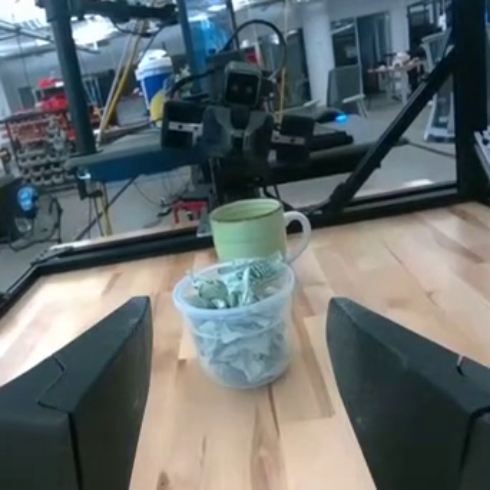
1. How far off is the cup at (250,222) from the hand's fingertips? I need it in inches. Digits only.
14.6
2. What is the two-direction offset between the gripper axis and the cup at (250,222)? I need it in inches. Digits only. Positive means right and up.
1.6, -3.6
